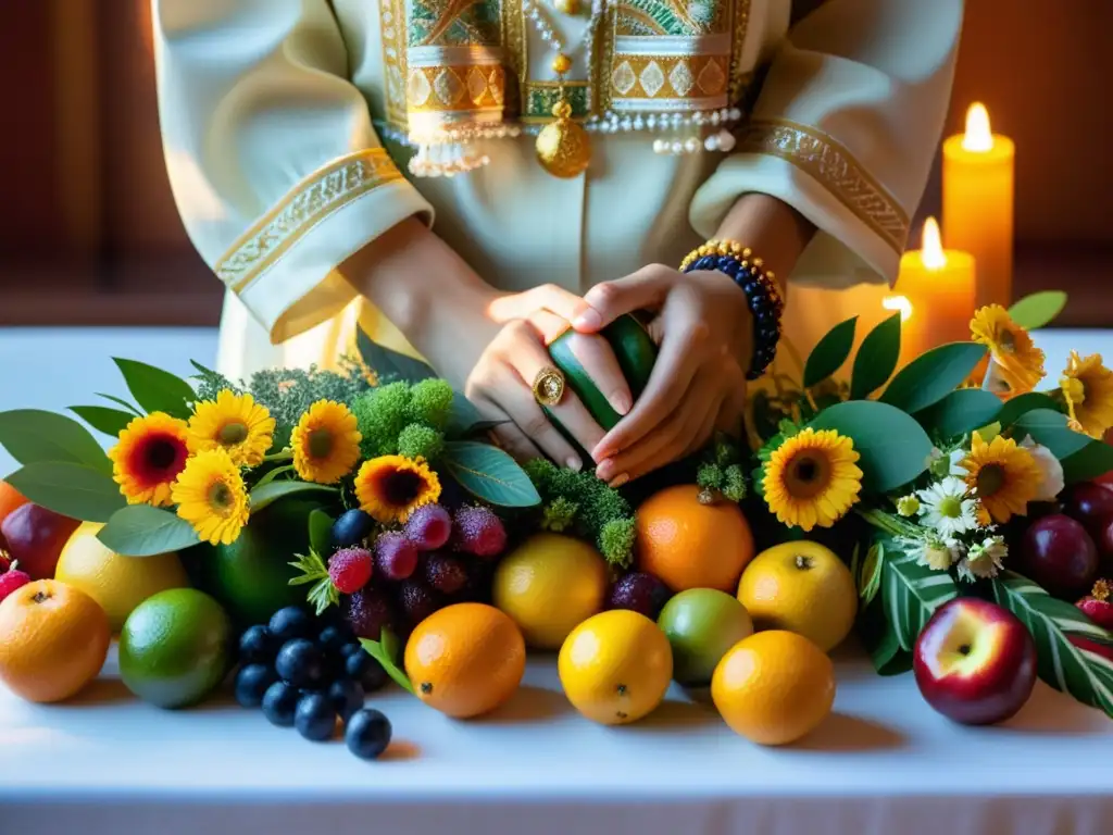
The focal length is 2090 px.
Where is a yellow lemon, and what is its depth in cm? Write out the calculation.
Pixel: (116, 573)
Opposite edges: (58, 558), (187, 586)
Size in the image = sqrt((187 - 58)**2 + (586 - 558)**2) = 132 px
Real size ~ 7.2 cm
Distance = focal length * real size / size in the image = 2090 * 7.2 / 132 = 114.0 cm
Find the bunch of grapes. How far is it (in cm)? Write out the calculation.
Pixel: (413, 564)
Opposite edges: (337, 589), (504, 536)
Size in the image = sqrt((504 - 337)**2 + (589 - 536)**2) = 175 px
Real size ~ 9.5 cm
Distance = focal length * real size / size in the image = 2090 * 9.5 / 175 = 113.5 cm
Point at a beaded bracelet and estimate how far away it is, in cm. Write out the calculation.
Pixel: (752, 290)
Opposite edges: (716, 240), (776, 354)
Size in the image = sqrt((776 - 716)**2 + (354 - 240)**2) = 129 px
Real size ~ 7.9 cm
Distance = focal length * real size / size in the image = 2090 * 7.9 / 129 = 128.0 cm
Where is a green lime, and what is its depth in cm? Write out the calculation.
Pixel: (260, 562)
Opposite edges: (224, 606), (310, 500)
Size in the image = sqrt((310 - 224)**2 + (606 - 500)**2) = 136 px
Real size ~ 7.4 cm
Distance = focal length * real size / size in the image = 2090 * 7.4 / 136 = 113.7 cm
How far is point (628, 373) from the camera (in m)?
1.227
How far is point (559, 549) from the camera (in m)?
1.153
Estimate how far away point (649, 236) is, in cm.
134.0
